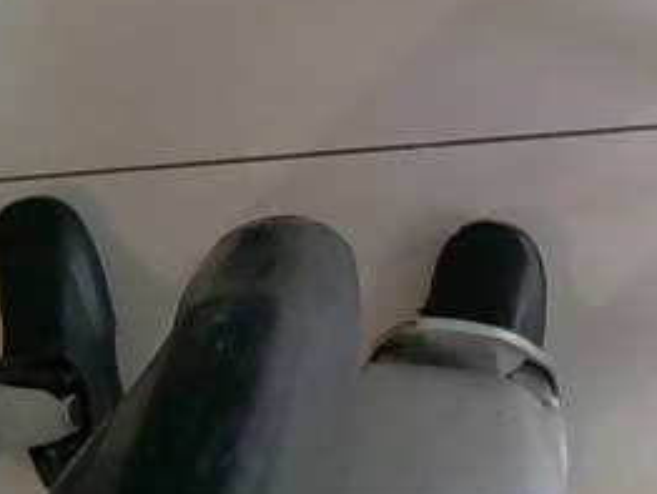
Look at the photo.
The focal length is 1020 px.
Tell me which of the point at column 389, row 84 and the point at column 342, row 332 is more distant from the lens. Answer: The point at column 389, row 84.
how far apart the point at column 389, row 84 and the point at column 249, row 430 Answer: Approx. 57.1cm.
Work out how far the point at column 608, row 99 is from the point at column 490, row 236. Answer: Approx. 11.2cm.
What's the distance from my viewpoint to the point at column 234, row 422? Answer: Approx. 6.6cm.
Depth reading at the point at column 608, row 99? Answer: Approx. 60.3cm.
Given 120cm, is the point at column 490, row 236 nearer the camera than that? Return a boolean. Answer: True
